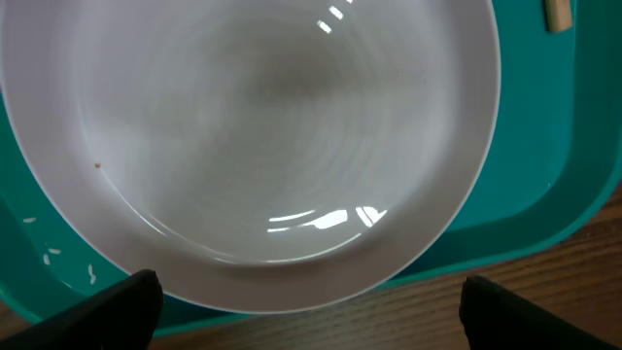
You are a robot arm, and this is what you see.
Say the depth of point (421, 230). 5.7in from the camera.
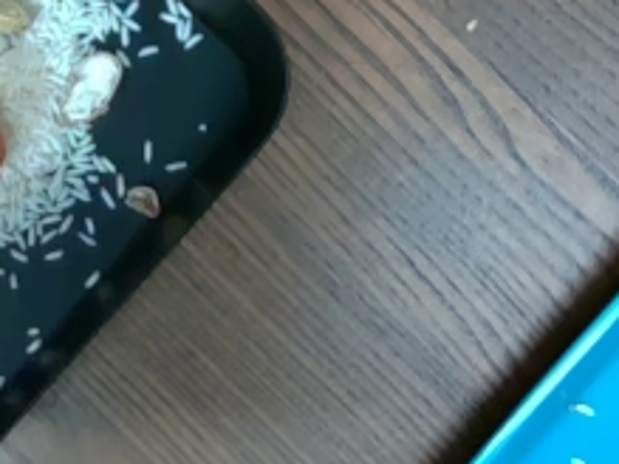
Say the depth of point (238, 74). 10.5in from the camera.
